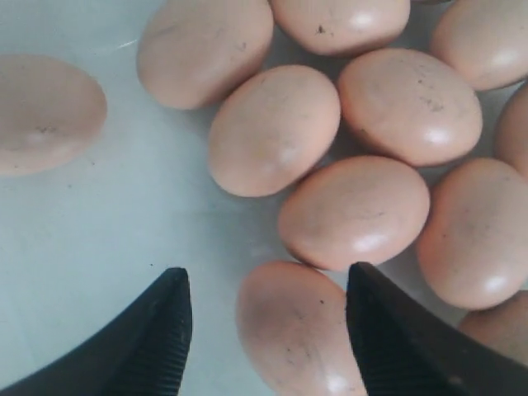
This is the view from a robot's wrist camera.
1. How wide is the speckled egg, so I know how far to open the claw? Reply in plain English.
Measured across, the speckled egg comes to 3.8 cm.
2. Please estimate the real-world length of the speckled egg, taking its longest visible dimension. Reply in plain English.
Measured end to end, the speckled egg is approximately 5.6 cm.
